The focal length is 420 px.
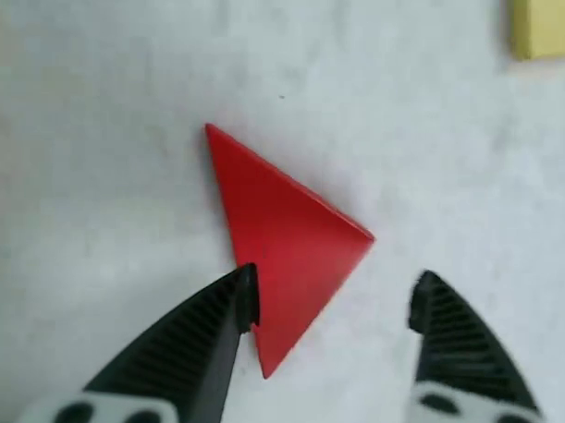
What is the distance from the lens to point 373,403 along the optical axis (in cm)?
17.5

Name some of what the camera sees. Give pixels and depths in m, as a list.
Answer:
- red triangle [282,238]: 0.142 m

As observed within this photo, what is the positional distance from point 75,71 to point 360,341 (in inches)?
5.53

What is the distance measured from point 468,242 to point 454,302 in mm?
54

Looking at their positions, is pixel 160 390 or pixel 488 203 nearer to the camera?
pixel 160 390

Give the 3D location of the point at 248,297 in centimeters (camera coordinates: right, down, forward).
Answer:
(-1.0, 2.4, 11.7)

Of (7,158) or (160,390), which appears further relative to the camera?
(7,158)

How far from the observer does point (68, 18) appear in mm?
132

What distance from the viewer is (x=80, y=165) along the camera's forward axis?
0.144 meters

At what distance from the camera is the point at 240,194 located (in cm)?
14.3

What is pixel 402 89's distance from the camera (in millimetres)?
138

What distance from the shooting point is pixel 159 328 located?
97 mm

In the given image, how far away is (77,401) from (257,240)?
0.078 m

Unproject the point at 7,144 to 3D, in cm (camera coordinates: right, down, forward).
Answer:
(-9.3, -2.3, 14.0)

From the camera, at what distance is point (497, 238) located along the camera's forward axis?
15.3cm

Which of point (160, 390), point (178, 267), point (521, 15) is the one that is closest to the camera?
point (160, 390)

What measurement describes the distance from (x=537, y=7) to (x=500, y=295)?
98 millimetres

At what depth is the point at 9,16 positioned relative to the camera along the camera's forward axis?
129 millimetres
